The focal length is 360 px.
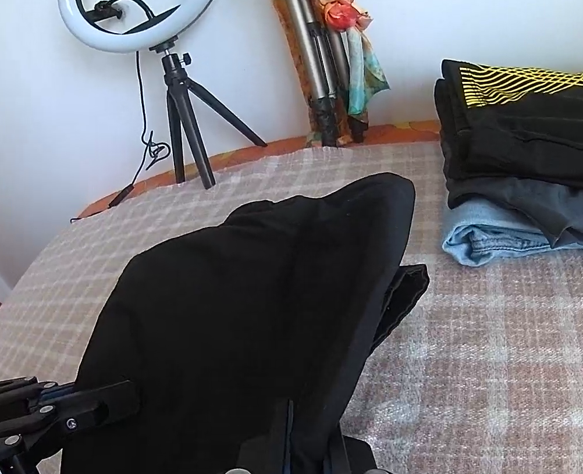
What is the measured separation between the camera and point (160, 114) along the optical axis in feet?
1.931

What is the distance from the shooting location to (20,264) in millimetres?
1238

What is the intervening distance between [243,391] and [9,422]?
0.106m

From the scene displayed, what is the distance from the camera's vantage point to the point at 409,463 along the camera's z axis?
0.457ft

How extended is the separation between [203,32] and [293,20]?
171 millimetres

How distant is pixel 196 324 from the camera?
0.498 feet

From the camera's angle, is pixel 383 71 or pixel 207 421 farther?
pixel 383 71

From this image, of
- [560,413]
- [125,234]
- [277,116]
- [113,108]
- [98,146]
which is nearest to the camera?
[560,413]

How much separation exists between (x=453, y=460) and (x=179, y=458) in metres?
0.129

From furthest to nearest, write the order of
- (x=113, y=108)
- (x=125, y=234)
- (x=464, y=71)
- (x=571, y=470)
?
(x=113, y=108) → (x=125, y=234) → (x=464, y=71) → (x=571, y=470)

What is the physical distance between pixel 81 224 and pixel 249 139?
1.287 feet

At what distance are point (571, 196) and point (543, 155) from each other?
0.109 ft

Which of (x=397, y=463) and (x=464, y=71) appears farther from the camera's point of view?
(x=464, y=71)

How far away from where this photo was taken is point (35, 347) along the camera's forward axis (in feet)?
1.144

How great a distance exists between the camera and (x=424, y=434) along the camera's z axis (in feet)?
0.489

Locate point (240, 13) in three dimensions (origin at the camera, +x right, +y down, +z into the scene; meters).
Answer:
(-0.071, -0.321, 0.433)

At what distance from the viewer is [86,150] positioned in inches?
27.29

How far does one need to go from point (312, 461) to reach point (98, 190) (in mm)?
853

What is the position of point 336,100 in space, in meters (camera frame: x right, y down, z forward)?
(0.053, -0.170, 0.420)

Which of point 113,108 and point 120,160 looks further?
point 120,160

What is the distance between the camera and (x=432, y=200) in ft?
0.985

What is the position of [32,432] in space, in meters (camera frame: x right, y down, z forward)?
(-0.107, 0.072, 0.101)

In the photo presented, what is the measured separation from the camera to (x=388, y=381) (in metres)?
0.181
